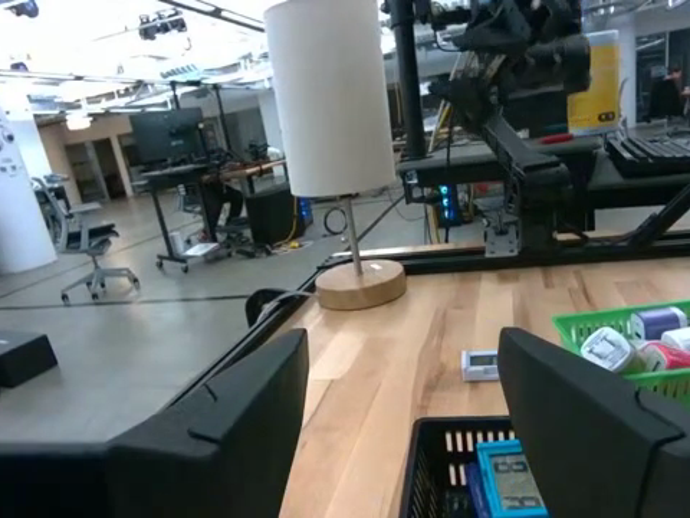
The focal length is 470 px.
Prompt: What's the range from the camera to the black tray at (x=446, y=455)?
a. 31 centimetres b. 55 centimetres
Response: a

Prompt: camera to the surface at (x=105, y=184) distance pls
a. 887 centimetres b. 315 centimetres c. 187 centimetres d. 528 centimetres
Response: d

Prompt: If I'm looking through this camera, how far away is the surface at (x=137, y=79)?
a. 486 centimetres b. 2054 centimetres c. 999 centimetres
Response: a

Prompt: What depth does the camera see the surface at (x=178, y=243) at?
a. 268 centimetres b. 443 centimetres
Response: b

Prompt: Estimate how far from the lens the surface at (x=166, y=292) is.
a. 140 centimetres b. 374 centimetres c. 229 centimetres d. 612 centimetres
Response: b

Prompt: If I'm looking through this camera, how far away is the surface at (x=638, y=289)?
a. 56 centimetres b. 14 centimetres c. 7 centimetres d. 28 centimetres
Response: a

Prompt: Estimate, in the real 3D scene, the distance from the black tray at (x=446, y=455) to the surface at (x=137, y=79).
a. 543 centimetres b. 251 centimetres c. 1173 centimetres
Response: a

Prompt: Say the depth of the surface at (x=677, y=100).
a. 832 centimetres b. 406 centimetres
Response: b

